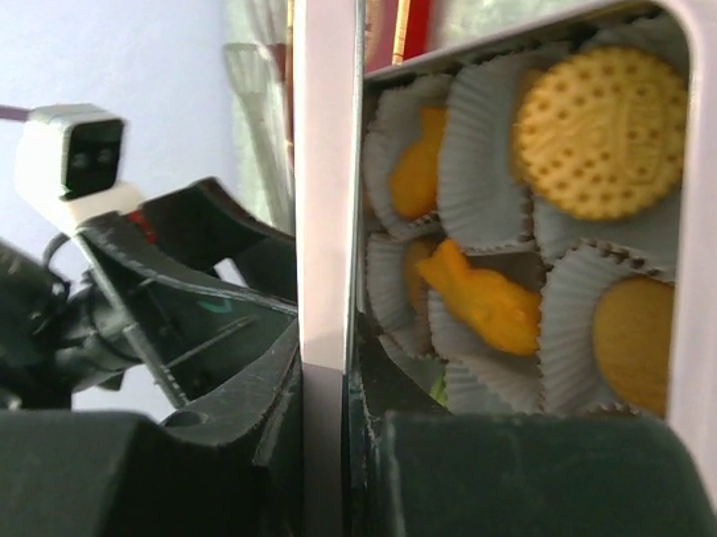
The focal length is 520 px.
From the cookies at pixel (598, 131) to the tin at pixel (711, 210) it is 61 mm.
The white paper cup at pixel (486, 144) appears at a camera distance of 195 mm.
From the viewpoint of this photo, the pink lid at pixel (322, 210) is 95 mm away.
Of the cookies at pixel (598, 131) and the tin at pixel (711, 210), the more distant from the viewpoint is the cookies.
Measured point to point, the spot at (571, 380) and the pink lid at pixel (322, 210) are 114 mm apart.
